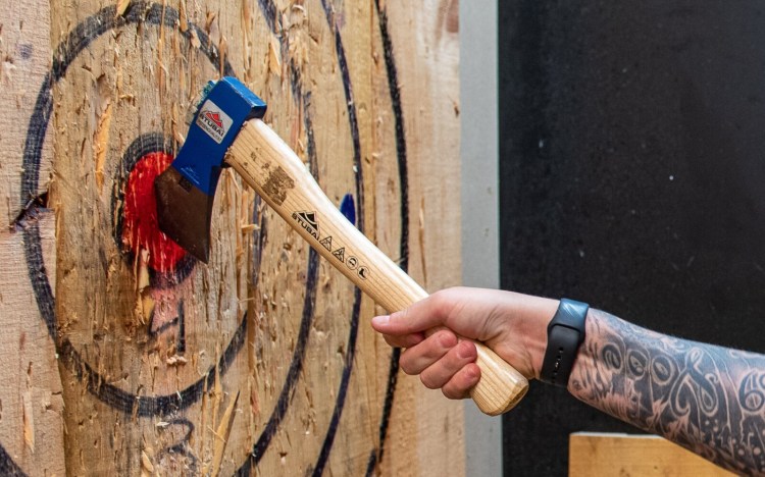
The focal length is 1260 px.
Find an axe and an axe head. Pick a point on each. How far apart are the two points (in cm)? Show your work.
Axe: pixel (296, 206), depth ≈ 99.5 cm
Axe head: pixel (203, 164), depth ≈ 97.2 cm
Gap in the image plane ≈ 7.7 cm
Depth gap = 99.5 − 97.2 = 2.3 cm
Straight-line distance = √(gap in the image plane² + depth gap²) = √(7.7² + 2.3²) = 8.0 cm
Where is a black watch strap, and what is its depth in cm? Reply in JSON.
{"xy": [563, 341], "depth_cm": 106.1}
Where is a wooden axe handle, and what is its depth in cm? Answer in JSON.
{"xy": [350, 246], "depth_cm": 99.8}
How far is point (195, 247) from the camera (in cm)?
98.5
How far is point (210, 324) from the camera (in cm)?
103.2
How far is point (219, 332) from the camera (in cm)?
104.2
